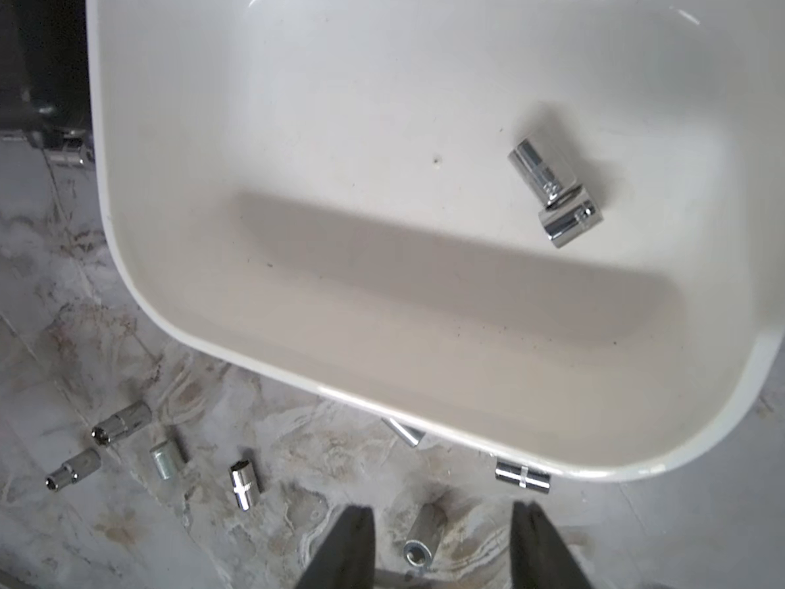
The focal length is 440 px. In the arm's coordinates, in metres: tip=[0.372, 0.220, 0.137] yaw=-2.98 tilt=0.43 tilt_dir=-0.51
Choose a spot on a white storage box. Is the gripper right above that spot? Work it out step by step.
White storage box: at (108, 87)
Going straight down, the gripper lands at: (532, 347)
Error right in the image ≈ -0.158 m
Error up in the image ≈ 0.099 m
Image right, in the arm's axes = (cos(yaw), sin(yaw)) = (cos(-2.98), sin(-2.98)) = (-0.987, -0.161)
Image up, in the arm's axes = (-sin(yaw), cos(yaw)) = (0.161, -0.987)
Move = error right × image right + error up × image up = -0.158 × (-0.987, -0.161) + 0.099 × (0.161, -0.987) = (0.172, -0.072) m
Target = tip + move = (0.372, 0.220) + (0.172, -0.072) = (0.544, 0.148) m
Length of the move = √(0.172² + (-0.072)²) = 0.186 m
Lined up (within 0.02 m)? 0.186 ≥ 0.02, so no
